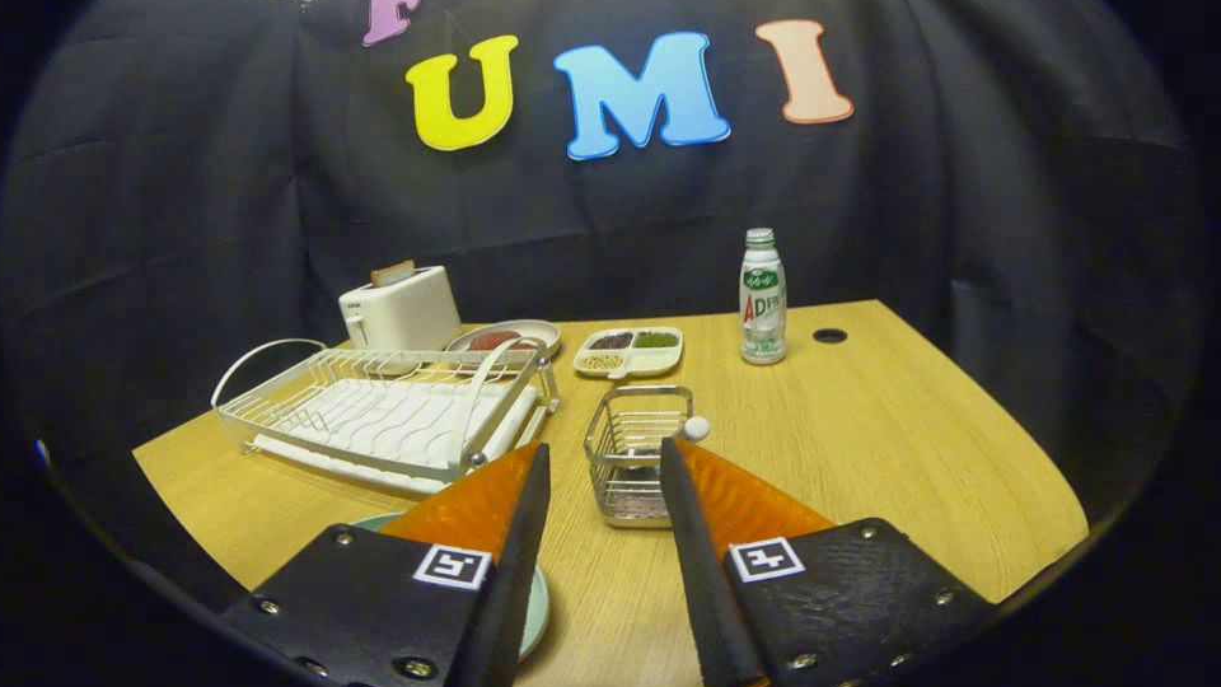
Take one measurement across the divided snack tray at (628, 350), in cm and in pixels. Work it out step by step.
Actual size ≈ 16.0 cm
Edges: (574, 356), (682, 351)
Apparent size = √((682 − 574)² + (356 − 351)²) = 108 px
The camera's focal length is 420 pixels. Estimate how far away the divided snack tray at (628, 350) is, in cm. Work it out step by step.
Depth = focal length × actual size ÷ apparent size = 420 × 16.0 ÷ 108 = 62.2 cm
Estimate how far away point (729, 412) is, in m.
0.415
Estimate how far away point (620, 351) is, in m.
0.613
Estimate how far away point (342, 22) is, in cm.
80.4
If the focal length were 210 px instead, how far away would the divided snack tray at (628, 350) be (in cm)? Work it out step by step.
Depth = focal length × actual size ÷ apparent size = 210 × 16.0 ÷ 108 = 31.1 cm
